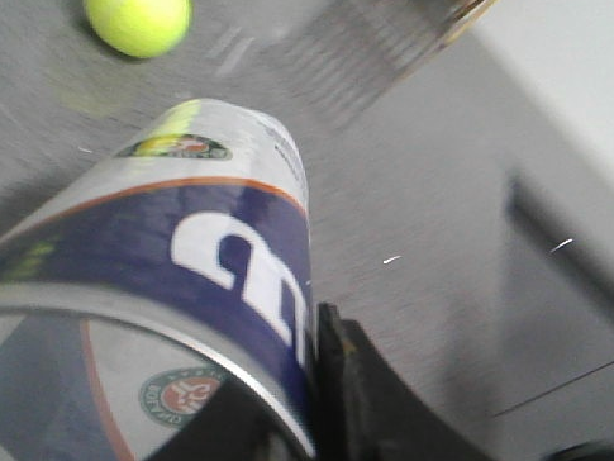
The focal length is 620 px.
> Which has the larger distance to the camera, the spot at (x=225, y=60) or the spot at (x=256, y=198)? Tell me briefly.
The spot at (x=225, y=60) is the more distant one.
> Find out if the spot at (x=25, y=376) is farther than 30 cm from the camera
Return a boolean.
false
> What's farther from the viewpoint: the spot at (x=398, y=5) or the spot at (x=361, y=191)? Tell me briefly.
The spot at (x=398, y=5), I'd say.
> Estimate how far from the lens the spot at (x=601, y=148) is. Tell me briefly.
About 124.5 cm from the camera.
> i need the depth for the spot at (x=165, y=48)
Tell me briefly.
Its depth is about 41.3 cm.
